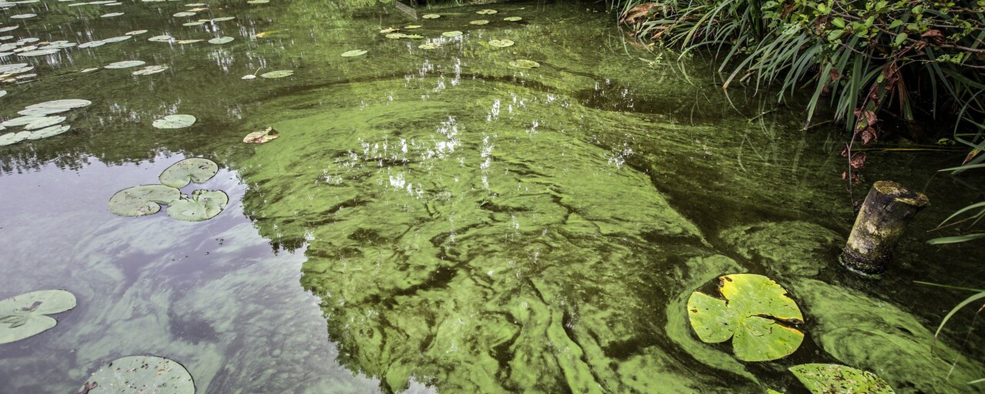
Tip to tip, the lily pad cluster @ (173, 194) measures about 0.34 meters.
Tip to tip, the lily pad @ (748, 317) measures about 0.25 meters.
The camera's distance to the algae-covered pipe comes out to 1.18 meters.
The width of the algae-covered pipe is 0.10 meters.
